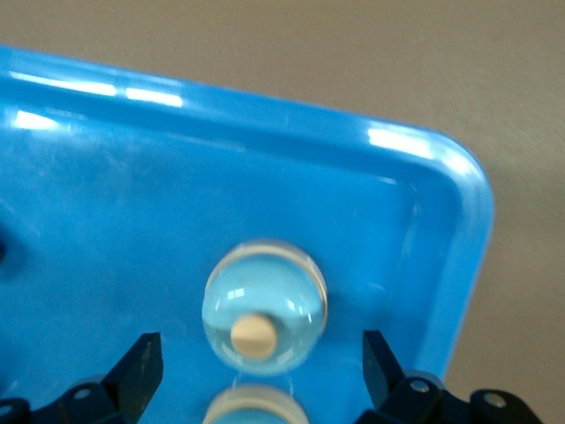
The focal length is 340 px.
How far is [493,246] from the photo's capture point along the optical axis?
6.87 inches

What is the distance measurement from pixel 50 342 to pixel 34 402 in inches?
1.77

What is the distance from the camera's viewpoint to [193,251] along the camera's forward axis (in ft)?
0.615

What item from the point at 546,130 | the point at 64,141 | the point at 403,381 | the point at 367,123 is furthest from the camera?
the point at 64,141

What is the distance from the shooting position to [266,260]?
164 millimetres

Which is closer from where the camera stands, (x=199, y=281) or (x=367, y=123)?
(x=367, y=123)

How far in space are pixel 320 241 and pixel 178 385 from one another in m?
0.123

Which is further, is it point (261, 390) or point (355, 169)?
point (261, 390)

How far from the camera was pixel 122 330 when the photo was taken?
0.200 meters

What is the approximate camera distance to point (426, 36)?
6.34 inches

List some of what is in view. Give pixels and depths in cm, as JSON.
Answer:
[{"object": "bell", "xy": [265, 317], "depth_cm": 14.9}, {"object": "tray floor", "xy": [116, 230], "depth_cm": 18.9}]

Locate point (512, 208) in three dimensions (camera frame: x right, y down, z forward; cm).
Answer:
(11.5, -0.2, 17.1)

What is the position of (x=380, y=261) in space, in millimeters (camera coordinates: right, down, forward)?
(50, 25, 178)

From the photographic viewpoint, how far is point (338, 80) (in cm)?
16.8

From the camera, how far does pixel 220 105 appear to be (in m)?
0.143

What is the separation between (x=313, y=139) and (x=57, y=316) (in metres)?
0.184

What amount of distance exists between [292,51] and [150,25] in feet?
0.242

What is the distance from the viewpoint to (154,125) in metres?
0.173
